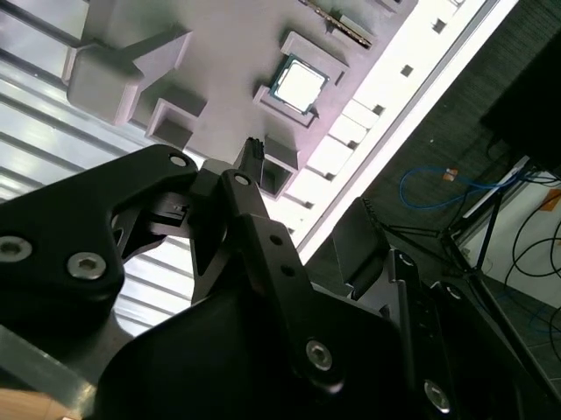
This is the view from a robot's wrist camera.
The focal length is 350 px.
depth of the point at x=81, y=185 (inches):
3.2
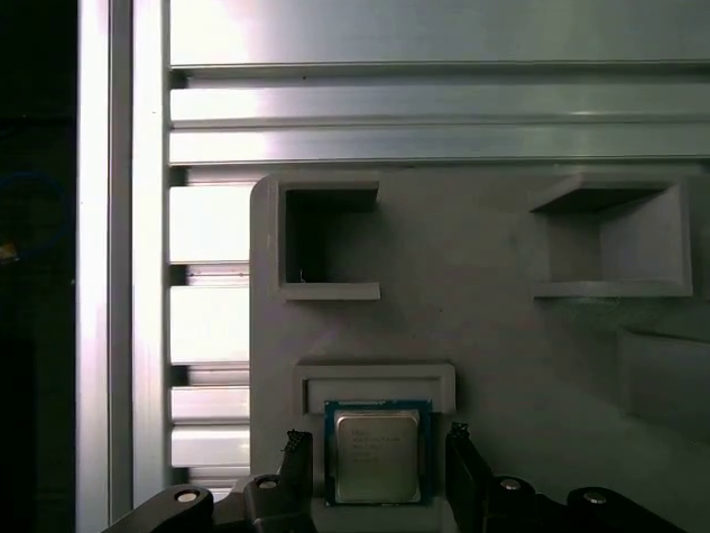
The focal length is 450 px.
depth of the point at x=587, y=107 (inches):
7.1
